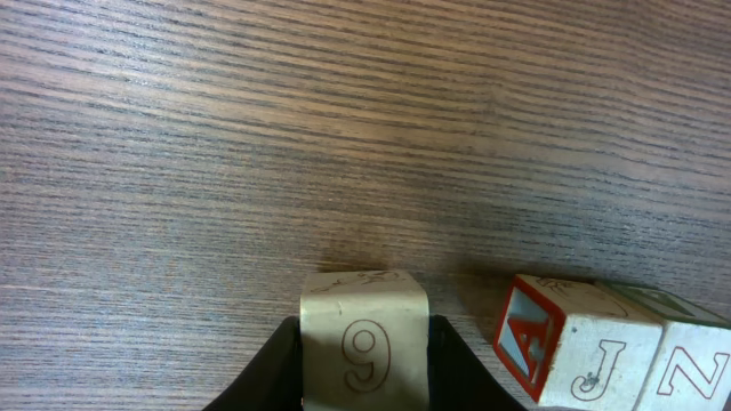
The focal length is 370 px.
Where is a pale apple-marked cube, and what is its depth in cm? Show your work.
Pixel: (363, 308)
Opposite edges: (302, 340), (427, 340)
Span in pixels = 427 − 302 = 125 px
Real span ≈ 2.9 cm
Distance = focal length × real span ÷ span in pixels = 370 × 2.9 ÷ 125 = 8.6 cm
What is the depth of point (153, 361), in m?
0.12
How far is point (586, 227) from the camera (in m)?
0.13
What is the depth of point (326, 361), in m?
0.09
